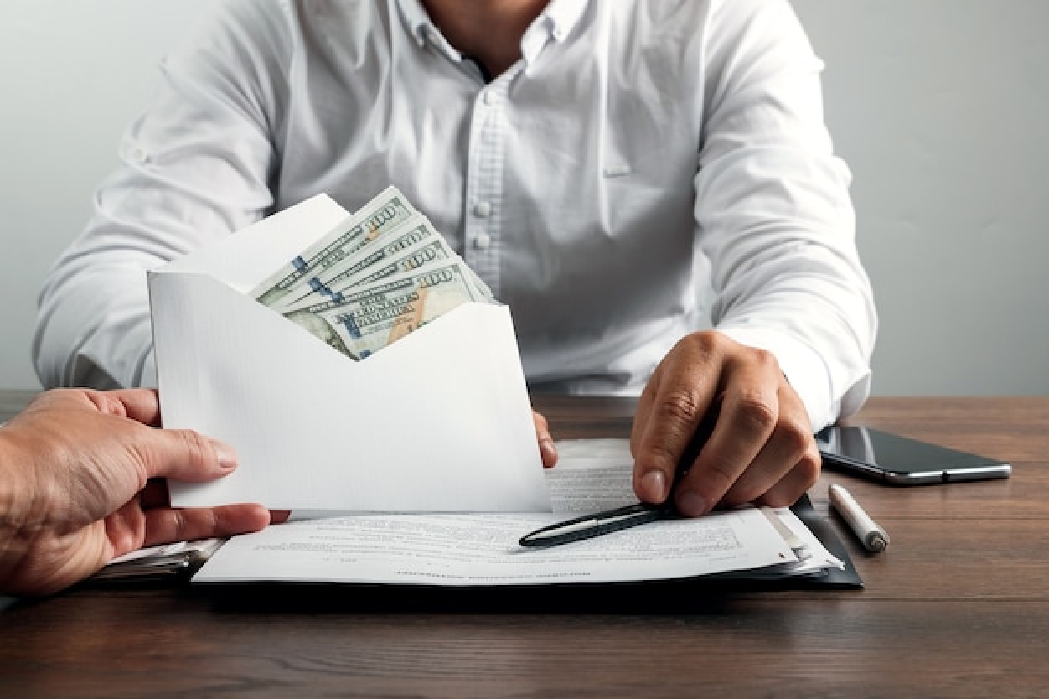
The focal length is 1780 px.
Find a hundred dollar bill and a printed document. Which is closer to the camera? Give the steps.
Hundred dollar bill: at (384, 262), depth ≈ 90.9 cm
Printed document: at (500, 540), depth ≈ 81.4 cm
Comparison: 81.4 < 90.9
Closer to the camera: printed document
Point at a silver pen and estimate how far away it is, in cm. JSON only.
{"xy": [858, 520], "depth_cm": 87.0}
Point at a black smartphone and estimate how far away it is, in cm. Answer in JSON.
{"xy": [902, 458], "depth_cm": 102.9}
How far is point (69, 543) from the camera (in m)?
0.772
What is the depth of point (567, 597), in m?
0.767
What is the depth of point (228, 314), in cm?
86.7
